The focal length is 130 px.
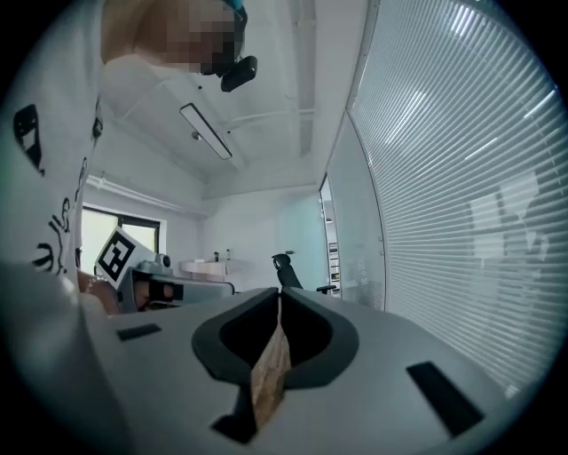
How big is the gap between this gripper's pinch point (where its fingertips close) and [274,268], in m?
2.985

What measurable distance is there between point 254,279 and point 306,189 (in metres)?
2.455

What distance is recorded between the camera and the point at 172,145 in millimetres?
2119

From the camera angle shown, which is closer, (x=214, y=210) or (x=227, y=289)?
(x=227, y=289)

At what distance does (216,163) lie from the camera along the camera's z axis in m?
3.128

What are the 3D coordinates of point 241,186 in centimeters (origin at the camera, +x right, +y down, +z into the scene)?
(-111.5, -96.4, 333.3)

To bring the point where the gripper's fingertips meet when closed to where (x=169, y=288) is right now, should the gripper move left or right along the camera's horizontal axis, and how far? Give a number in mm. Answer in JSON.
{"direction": "left", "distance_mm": 129}

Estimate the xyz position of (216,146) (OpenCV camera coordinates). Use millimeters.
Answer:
(-1121, -1260, 1873)

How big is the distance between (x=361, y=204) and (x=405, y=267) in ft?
2.184

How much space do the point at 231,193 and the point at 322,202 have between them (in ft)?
7.656

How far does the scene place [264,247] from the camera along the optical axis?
3.015m

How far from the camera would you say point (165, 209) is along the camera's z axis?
229.2 cm

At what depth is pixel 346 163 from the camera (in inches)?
51.03

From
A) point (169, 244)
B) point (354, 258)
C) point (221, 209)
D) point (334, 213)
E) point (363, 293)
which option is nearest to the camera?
point (363, 293)

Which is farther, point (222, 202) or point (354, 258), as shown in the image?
point (222, 202)

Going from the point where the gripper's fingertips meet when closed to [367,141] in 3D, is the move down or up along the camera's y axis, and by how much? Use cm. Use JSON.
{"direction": "up", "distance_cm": 66.6}

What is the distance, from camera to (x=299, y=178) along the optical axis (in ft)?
10.458

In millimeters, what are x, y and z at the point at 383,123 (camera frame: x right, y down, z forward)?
(610, -608, 592)

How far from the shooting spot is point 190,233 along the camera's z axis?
9.887 ft

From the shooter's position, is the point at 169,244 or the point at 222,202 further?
the point at 222,202

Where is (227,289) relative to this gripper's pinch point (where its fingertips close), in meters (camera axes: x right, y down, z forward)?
(-0.068, 0.034, 0.051)

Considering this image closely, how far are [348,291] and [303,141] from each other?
312.3 cm

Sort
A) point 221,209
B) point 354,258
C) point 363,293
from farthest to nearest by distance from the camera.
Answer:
point 221,209
point 354,258
point 363,293

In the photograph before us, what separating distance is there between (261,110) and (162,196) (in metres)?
2.265

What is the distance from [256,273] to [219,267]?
86.8 centimetres

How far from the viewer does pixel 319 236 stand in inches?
114.93

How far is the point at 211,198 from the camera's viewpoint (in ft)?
11.116
